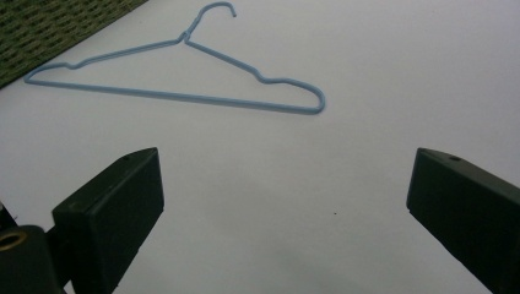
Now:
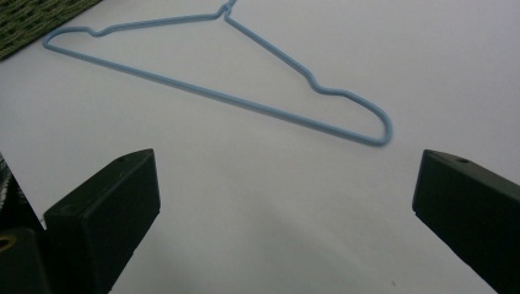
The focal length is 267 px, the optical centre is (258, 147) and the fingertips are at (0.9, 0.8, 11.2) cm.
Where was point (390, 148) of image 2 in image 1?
[325, 114]
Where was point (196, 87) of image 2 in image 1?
[161, 93]
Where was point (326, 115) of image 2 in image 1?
[271, 98]
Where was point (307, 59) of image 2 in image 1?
[253, 61]
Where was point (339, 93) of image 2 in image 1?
[280, 81]
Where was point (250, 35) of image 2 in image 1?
[206, 50]
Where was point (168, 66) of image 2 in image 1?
[137, 82]
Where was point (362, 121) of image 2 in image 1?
[301, 98]
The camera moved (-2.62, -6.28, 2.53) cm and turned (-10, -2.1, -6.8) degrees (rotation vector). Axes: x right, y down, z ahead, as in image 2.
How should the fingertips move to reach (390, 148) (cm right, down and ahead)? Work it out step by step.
Same point in image 1: (325, 114)
Lens distortion: small
Without the rotation = (325, 114) rotated by (10, 2.1, 6.8) degrees = (345, 74)
Shift in y = 74 - 148 = -74 px
Pixels from centre = 74 - 147 = -73 px
Depth = (focal length × move down - pixels from centre × move ahead) / shift = (267 × (-6.28) - (-73) × 2.53) / (-74) = (-1676.76 - (-184.69)) / (-74) = -1492.07 / (-74) = 20.2 cm
Right of the camera = (x - centre x) × depth / focal length = (390 - 258) × 20.2 / 267 = 10.0 cm
Down from the camera = (y - centre y) × depth / focal length = (148 - 147) × 20.2 / 267 = 0.1 cm
Offset = (right, down, depth) - fingertips = (10.0, 0.1, 20.2) - (0.9, 0.8, 11.2) = (9.1, -0.7, 9.0) cm
Would closing now pinch that exact spot? no
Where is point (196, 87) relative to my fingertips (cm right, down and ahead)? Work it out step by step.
Same point in image 1: (161, 93)
Lens distortion: small
Without the rotation = (161, 93) rotated by (10, 2.1, 6.8) degrees = (177, 32)
Shift in y = 32 - 87 = -55 px
Pixels from centre = 32 - 147 = -115 px
Depth = (focal length × move down - pixels from centre × move ahead) / shift = (267 × (-6.28) - (-115) × 2.53) / (-55) = (-1676.76 - (-290.95)) / (-55) = -1385.81 / (-55) = 25.2 cm
Right of the camera = (x - centre x) × depth / focal length = (196 - 258) × 25.2 / 267 = -5.9 cm
Down from the camera = (y - centre y) × depth / focal length = (87 - 147) × 25.2 / 267 = -5.7 cm
Offset = (right, down, depth) - fingertips = (-5.9, -5.7, 25.2) - (0.9, 0.8, 11.2) = (-6.8, -6.5, 14.0) cm
Would closing now pinch that exact spot? no
